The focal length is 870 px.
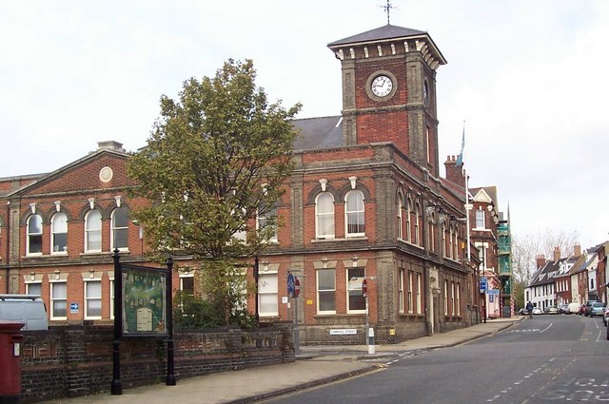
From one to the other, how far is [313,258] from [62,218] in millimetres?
14855

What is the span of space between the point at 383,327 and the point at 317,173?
8.09 m

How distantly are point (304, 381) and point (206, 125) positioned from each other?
9.91 meters

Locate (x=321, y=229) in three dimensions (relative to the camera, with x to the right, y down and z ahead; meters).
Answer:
(0.82, 1.35, 42.88)

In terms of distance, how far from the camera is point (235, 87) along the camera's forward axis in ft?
89.7

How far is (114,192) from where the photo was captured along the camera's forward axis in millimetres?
46688

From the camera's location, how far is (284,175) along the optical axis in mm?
28484

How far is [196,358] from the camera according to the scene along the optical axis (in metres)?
22.1

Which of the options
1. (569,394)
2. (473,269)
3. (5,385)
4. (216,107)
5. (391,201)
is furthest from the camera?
(473,269)

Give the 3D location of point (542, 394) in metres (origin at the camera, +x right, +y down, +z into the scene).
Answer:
(4.49, 3.64, 16.48)

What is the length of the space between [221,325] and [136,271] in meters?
7.14

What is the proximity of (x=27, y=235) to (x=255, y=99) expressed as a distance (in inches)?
1001

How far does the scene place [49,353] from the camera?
16.5 metres

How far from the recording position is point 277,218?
2917 centimetres

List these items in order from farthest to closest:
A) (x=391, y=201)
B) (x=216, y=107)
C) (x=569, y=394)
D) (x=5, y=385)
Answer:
(x=391, y=201) > (x=216, y=107) > (x=569, y=394) > (x=5, y=385)

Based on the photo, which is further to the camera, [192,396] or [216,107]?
[216,107]

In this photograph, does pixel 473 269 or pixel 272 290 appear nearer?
pixel 272 290

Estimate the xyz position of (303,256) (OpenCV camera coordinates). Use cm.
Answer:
(-7, 266, 4288)

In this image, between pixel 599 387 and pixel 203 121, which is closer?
pixel 599 387

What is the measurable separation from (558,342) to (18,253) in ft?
95.7

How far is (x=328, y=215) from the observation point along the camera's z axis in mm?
42750

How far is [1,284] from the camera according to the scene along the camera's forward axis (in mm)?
48625

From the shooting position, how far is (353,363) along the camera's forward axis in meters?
27.4
